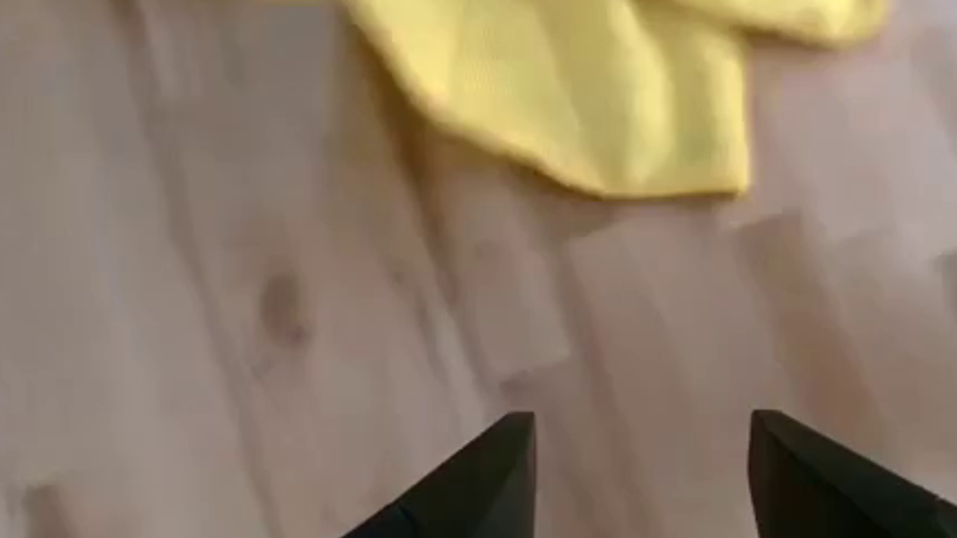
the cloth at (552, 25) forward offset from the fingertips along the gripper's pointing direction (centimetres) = 27.9
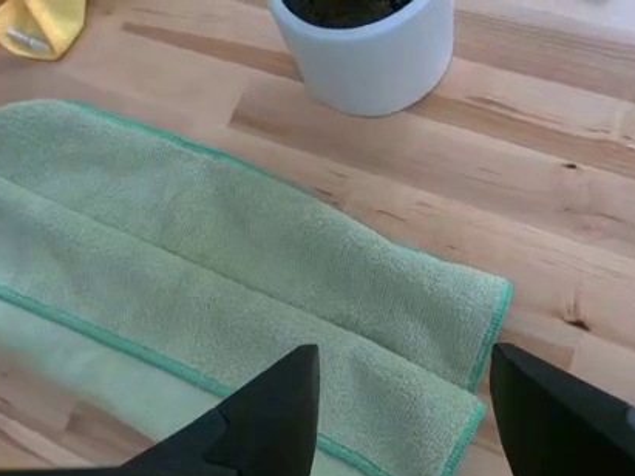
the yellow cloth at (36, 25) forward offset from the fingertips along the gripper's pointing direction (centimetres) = 30.0
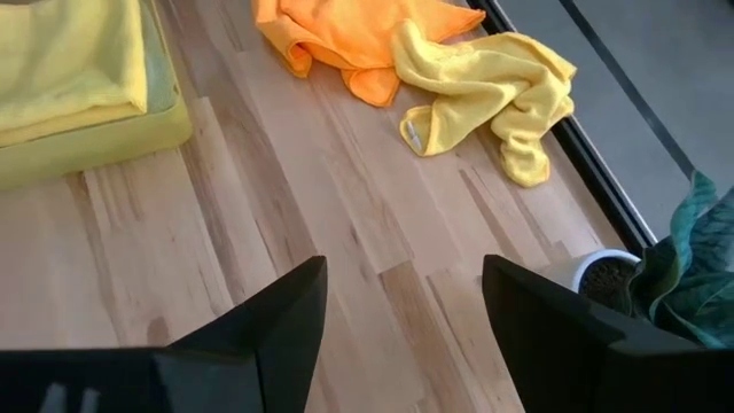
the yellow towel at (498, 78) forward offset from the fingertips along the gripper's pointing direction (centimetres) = 34.9
